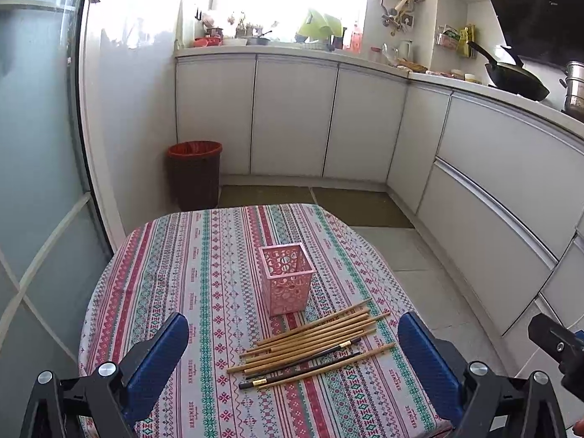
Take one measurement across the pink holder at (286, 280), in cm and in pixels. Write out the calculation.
Actual size ~ 12.1 cm
Opposite edges: (283, 244), (294, 312)
Size in the image = sqrt((294 - 283)**2 + (312 - 244)**2) = 69 px
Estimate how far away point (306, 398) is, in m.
0.321
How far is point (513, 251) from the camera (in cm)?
59.2
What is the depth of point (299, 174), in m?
1.390
